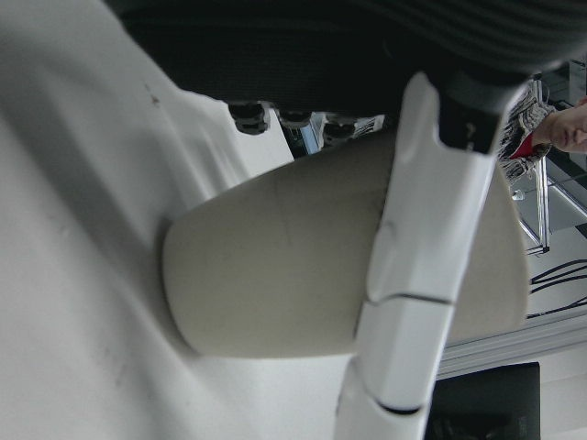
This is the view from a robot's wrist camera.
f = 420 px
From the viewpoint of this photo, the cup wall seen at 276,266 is 11.4 cm away.
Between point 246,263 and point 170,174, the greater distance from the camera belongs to point 170,174.
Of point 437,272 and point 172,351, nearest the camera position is point 437,272.
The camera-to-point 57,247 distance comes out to 10.4 cm.
